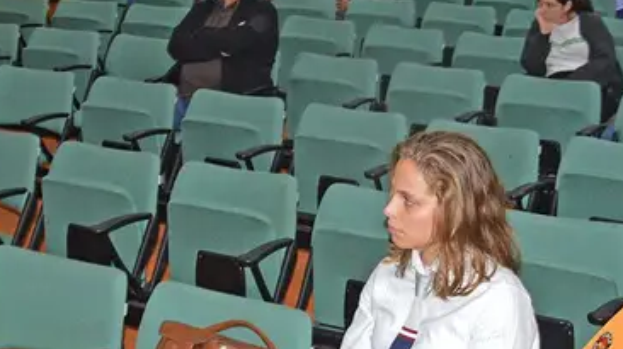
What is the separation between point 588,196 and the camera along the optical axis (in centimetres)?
459

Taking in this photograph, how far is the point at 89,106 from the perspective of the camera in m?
5.82

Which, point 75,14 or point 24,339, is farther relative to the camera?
point 75,14

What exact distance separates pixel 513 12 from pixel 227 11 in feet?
8.09

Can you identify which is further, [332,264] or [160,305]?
[332,264]

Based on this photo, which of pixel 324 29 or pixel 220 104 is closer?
pixel 220 104

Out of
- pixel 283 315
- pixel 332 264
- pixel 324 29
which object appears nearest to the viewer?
pixel 283 315

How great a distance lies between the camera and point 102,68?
291 inches

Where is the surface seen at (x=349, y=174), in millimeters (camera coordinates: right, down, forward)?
(164, -1, 5092)

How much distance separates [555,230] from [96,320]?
141 centimetres

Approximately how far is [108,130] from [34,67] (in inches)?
69.0

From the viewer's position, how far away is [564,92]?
563 centimetres

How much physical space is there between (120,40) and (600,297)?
13.5ft

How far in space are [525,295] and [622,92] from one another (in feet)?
12.3

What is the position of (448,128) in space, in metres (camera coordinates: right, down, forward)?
(0.56, -0.19, 4.86)

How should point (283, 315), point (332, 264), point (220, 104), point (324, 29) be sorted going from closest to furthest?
point (283, 315), point (332, 264), point (220, 104), point (324, 29)

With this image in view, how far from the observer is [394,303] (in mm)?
2918

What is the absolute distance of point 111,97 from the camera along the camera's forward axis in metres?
5.79

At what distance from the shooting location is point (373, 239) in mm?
3921

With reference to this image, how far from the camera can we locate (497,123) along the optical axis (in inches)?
226

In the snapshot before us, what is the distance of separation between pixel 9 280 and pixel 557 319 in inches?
64.1

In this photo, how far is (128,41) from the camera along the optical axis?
7007 mm

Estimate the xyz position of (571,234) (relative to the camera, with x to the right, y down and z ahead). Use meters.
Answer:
(0.80, 0.18, 3.67)
